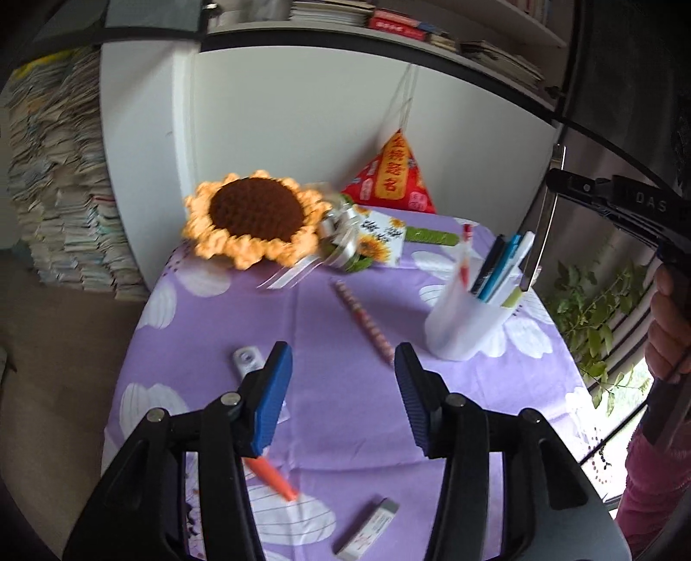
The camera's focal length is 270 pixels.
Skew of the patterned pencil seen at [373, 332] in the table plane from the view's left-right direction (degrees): 60
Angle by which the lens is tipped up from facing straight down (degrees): 47
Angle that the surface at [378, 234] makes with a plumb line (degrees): 81
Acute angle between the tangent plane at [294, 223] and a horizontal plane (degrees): 54
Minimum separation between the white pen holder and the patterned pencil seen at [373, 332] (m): 0.04
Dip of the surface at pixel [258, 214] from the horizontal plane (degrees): 38
